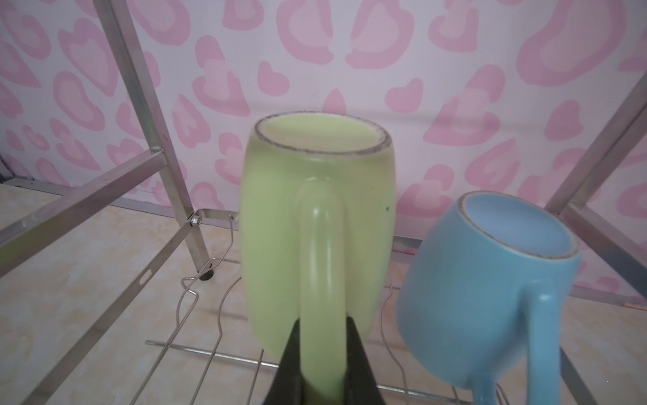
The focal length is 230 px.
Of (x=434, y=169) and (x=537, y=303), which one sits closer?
(x=537, y=303)

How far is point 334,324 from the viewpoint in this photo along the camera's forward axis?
0.06 meters

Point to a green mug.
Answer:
[315,224]

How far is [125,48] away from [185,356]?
22.8cm

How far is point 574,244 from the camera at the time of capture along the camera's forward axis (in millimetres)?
114

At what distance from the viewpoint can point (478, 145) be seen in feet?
0.81

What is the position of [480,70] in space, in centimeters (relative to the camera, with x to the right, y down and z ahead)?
(15.0, -11.8, 21.3)

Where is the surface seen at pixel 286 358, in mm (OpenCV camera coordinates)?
(-10, 40, 63)

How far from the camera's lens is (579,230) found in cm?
14.7

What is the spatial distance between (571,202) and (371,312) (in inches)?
6.58

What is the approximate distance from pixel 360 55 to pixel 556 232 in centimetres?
20.4

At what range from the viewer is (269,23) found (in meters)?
0.23

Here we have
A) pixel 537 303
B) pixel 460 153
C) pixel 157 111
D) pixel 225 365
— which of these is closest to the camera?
pixel 537 303

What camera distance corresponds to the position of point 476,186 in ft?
0.89

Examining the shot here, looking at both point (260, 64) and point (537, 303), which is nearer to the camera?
point (537, 303)

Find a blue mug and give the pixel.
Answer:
(490,280)

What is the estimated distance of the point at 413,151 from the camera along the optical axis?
26.3cm

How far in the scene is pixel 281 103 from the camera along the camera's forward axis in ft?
0.86
